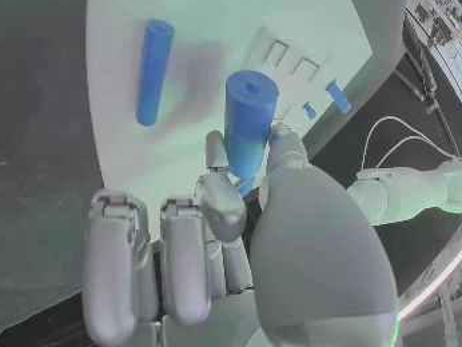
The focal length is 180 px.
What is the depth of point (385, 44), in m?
0.27
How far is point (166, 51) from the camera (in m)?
0.07
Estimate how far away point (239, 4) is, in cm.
8.7
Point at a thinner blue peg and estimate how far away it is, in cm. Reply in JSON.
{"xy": [154, 70], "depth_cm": 7.4}
